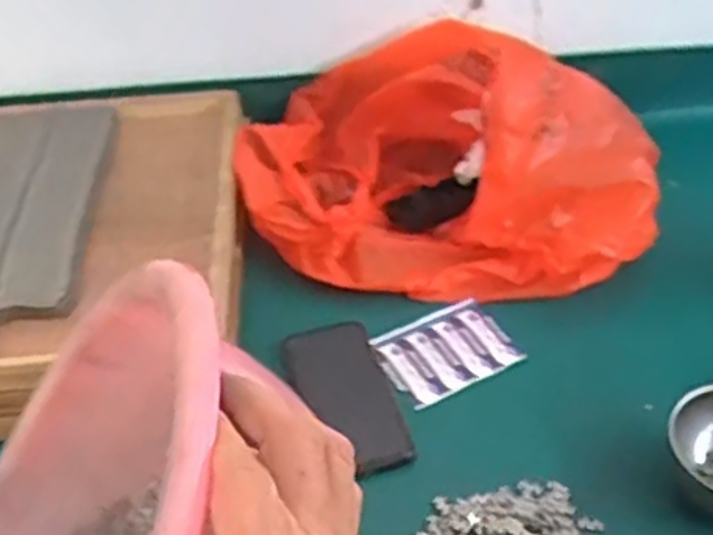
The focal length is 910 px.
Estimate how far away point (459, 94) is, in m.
0.78
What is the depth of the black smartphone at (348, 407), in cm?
76.5
